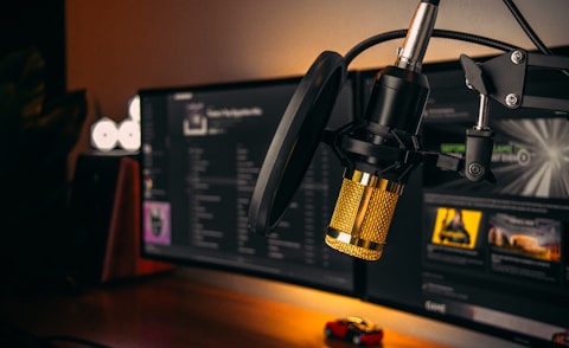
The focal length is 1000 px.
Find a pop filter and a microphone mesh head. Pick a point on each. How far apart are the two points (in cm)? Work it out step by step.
Pop filter: pixel (295, 141), depth: about 83.4 cm
Microphone mesh head: pixel (363, 216), depth: about 83.6 cm
Gap in the image plane: about 8.4 cm
Depth gap = 83.6 - 83.4 = 0.2 cm
Straight-line distance = sqrt(gap in the image plane^2 + depth gap^2) = sqrt(8.4^2 + 0.2^2) = 8.4 cm
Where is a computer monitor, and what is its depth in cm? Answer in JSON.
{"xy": [224, 179], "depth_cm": 154.4}
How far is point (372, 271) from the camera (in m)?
1.322
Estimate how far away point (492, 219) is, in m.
1.170
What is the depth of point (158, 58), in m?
1.888
